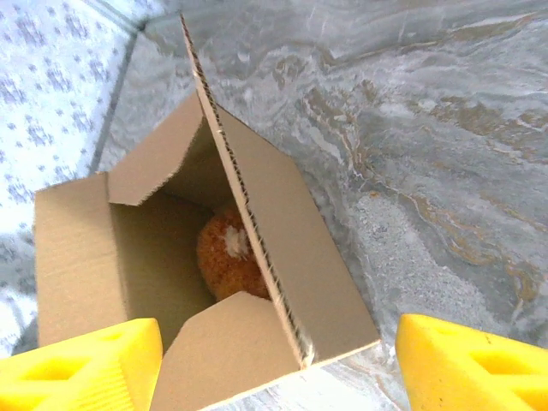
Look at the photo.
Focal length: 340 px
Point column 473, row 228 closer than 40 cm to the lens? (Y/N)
Y

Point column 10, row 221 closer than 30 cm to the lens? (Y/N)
N

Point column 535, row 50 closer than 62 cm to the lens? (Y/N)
Y

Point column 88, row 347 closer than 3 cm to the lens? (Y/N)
N

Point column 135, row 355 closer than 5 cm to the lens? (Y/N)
N

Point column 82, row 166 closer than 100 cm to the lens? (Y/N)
Y

